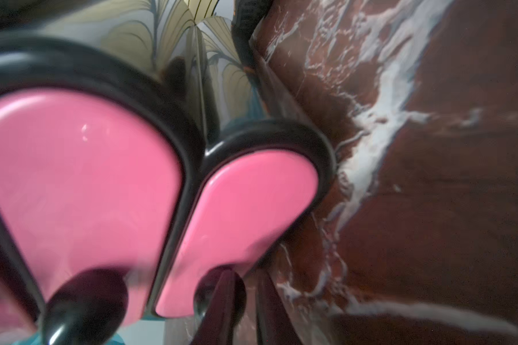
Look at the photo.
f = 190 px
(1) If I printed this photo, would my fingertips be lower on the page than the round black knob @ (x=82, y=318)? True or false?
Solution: False
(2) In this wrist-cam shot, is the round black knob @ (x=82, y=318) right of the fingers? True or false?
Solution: False
